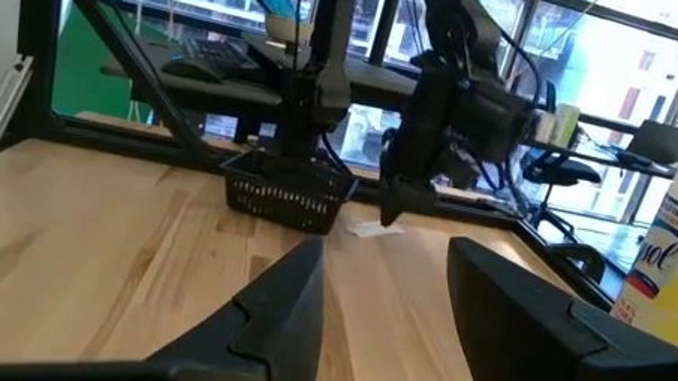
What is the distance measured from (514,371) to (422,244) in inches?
22.68

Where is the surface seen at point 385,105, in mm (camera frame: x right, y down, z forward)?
(112, -205, 1155)

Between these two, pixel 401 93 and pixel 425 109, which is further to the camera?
pixel 401 93

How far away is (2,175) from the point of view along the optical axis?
0.53 metres

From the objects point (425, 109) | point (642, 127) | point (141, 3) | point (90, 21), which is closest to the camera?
point (425, 109)

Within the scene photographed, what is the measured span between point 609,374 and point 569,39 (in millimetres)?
4114

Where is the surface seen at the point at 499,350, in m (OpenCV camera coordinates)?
(0.026, 0.026, 0.079)

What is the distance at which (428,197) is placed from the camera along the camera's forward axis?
1.762 ft

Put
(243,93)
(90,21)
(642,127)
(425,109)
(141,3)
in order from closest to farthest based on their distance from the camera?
(425,109) → (90,21) → (243,93) → (642,127) → (141,3)

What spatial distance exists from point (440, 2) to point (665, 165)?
2.90 metres

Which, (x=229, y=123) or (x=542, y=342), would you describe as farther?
(x=229, y=123)

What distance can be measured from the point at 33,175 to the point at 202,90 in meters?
0.46

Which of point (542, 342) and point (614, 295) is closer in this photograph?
point (542, 342)

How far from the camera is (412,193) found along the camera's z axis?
0.53m

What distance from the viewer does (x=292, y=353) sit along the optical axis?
0.238ft

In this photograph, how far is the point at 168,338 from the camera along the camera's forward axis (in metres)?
0.36

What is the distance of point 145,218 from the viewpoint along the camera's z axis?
519 millimetres

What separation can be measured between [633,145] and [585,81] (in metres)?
1.05

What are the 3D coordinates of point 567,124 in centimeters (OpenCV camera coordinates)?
(118.2, -34.0, 245.3)

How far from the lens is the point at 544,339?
6.4cm

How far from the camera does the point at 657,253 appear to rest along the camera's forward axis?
36.5 cm

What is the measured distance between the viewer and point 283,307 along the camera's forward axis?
2.84 inches

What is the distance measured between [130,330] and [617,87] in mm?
4190
